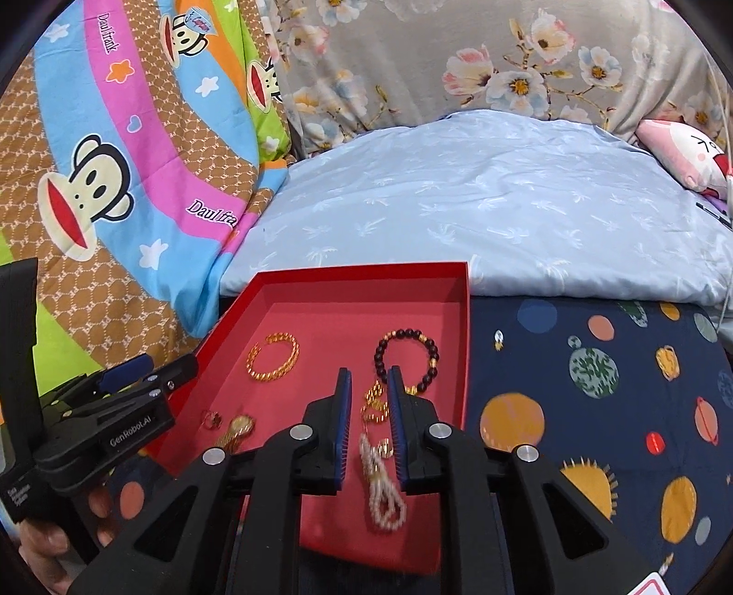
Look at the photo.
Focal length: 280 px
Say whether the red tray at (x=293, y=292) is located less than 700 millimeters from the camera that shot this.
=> yep
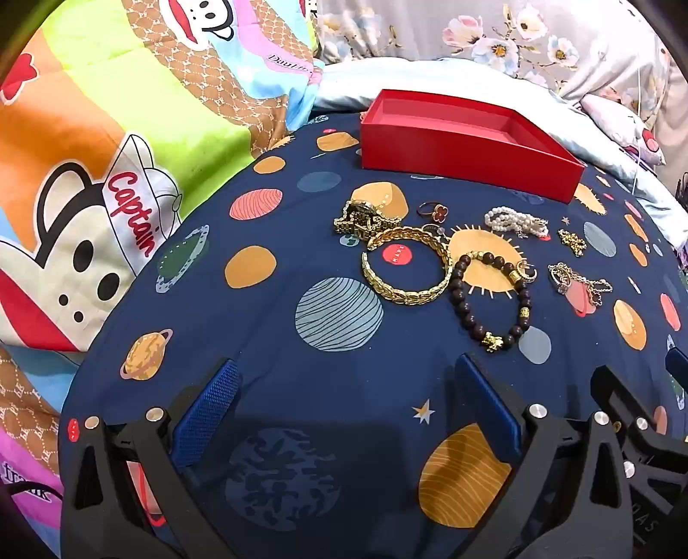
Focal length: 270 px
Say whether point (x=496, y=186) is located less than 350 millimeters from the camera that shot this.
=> yep
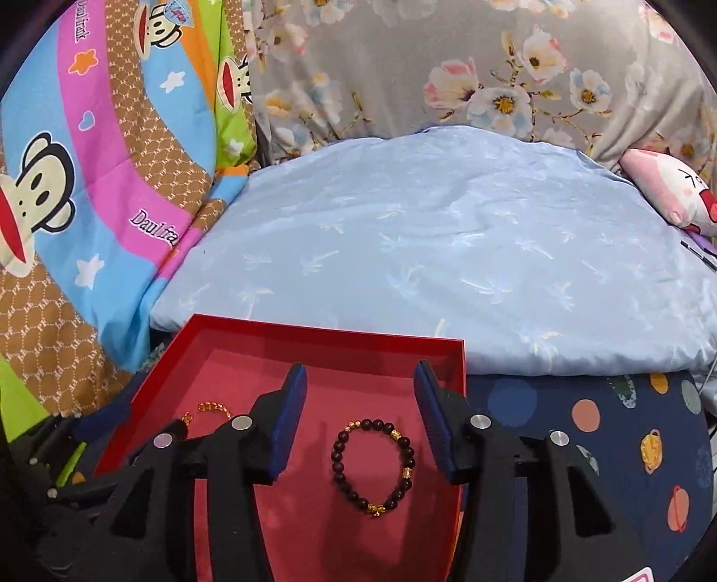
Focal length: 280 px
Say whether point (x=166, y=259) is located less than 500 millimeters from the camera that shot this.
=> yep
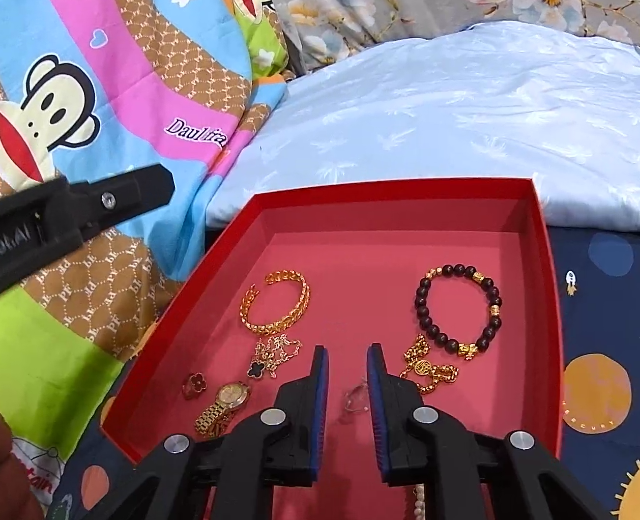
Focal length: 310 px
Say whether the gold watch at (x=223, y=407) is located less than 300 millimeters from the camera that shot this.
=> yep
